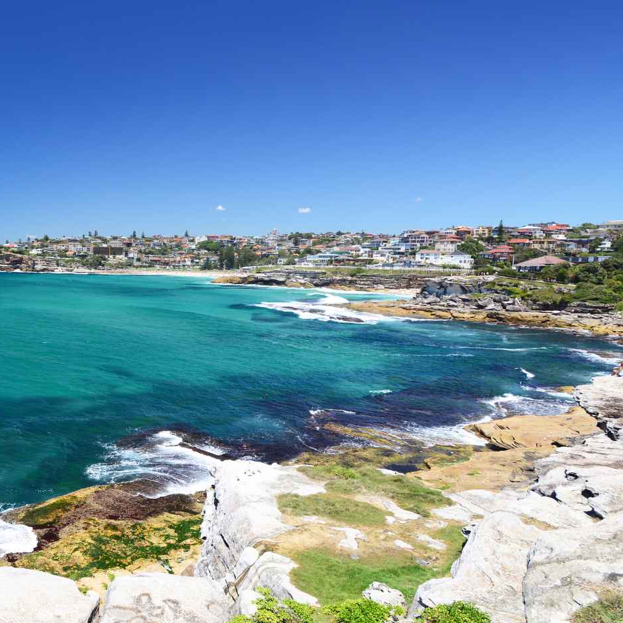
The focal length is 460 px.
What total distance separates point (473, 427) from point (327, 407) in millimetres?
10130

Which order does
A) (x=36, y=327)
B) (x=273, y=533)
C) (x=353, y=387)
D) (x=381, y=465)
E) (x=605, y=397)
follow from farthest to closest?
(x=36, y=327) > (x=353, y=387) > (x=605, y=397) > (x=381, y=465) > (x=273, y=533)

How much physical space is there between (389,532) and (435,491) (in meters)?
4.40

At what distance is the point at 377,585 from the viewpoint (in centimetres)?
1117

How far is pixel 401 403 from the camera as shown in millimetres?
35885

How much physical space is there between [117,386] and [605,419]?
33871 millimetres

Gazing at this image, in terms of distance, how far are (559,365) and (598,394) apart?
16.9 meters

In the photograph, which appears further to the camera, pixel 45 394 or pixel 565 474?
pixel 45 394

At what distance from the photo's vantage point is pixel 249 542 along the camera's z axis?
13.1m

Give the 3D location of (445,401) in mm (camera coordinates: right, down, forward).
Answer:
(10605, 7159, 36666)

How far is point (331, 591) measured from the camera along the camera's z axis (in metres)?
11.0

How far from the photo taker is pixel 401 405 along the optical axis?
35.3 meters

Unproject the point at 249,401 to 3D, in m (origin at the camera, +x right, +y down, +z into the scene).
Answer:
(-4.64, 6.82, 34.36)

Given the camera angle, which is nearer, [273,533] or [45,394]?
[273,533]

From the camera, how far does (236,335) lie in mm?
61468

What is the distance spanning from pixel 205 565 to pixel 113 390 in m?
23.6

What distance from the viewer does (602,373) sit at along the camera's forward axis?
4546cm

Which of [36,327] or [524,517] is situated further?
[36,327]

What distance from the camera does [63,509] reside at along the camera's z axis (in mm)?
18861

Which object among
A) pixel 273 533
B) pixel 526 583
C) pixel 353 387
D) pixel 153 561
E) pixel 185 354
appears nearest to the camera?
pixel 526 583

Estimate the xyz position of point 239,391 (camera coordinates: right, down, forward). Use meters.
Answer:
(-5.72, 6.45, 36.50)

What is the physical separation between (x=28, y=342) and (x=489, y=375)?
1915 inches

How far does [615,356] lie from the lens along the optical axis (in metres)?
53.6
